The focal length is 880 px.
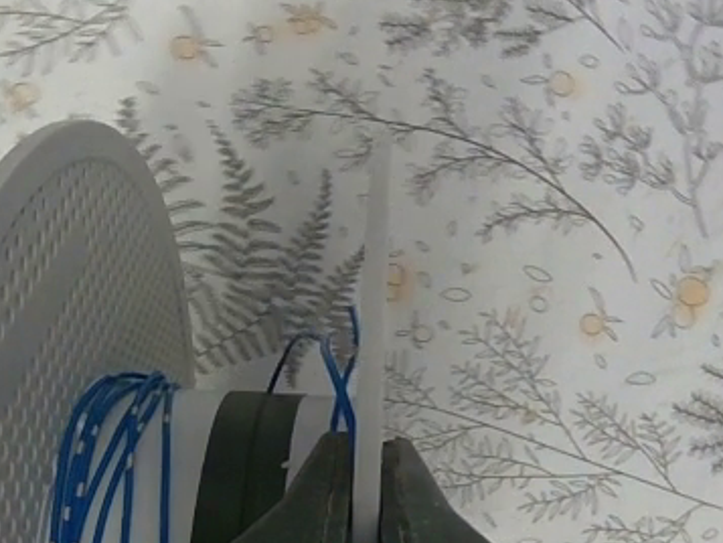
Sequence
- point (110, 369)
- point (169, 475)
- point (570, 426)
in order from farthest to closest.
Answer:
point (570, 426)
point (110, 369)
point (169, 475)

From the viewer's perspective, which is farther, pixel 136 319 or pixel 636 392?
pixel 636 392

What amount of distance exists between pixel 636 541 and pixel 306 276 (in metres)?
0.17

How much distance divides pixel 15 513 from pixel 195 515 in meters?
0.03

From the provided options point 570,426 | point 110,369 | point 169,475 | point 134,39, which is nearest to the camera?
point 169,475

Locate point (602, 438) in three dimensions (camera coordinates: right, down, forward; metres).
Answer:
(0.093, 0.065, 0.332)

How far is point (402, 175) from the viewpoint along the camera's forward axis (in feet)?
1.05

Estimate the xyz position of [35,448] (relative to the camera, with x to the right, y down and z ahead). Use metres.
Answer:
(-0.058, 0.032, 0.154)

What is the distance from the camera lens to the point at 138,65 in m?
0.31

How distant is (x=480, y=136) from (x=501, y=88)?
1.9 cm

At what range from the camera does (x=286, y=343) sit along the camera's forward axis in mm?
315

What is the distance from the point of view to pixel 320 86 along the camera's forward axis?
31.6cm

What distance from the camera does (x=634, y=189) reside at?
1.092ft

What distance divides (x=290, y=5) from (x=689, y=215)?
0.17 meters

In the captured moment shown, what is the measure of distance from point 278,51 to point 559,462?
183 mm

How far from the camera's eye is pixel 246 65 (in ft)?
1.02

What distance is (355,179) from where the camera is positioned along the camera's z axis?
0.32 metres

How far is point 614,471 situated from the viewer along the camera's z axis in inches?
13.10

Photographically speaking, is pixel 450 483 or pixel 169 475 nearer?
pixel 169 475

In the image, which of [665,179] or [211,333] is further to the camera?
[665,179]

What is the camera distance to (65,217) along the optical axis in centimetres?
16.8

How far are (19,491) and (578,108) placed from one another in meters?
0.25

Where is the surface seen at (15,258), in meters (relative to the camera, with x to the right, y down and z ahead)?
(-0.058, -0.002, 0.148)
